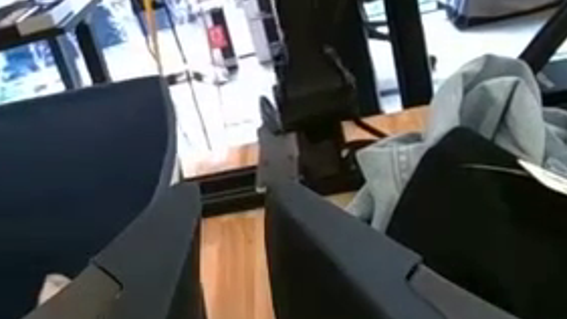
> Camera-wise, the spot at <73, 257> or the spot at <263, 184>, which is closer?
the spot at <73, 257>
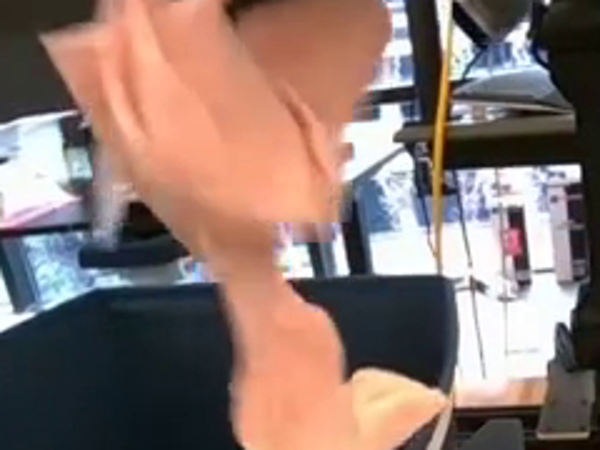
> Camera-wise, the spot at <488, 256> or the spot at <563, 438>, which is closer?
the spot at <563, 438>
